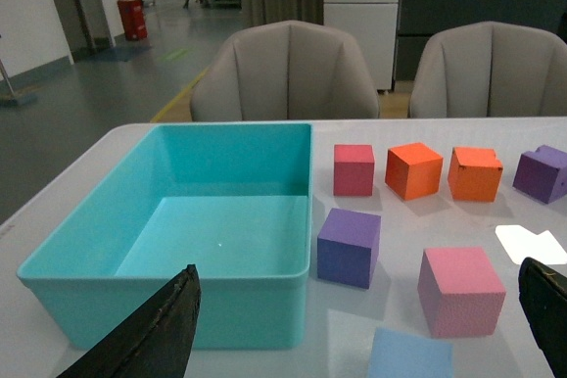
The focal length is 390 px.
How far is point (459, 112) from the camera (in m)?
1.059
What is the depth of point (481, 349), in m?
0.364
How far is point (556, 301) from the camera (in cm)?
8.5
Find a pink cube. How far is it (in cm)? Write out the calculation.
Pixel: (460, 290)
Edge pixels: (461, 247), (461, 337)
Apparent span = 337 − 247 = 90 px
Actual span ≈ 8.5 cm
Depth = focal length × actual span / apparent span = 390 × 8.5 / 90 = 36.8 cm
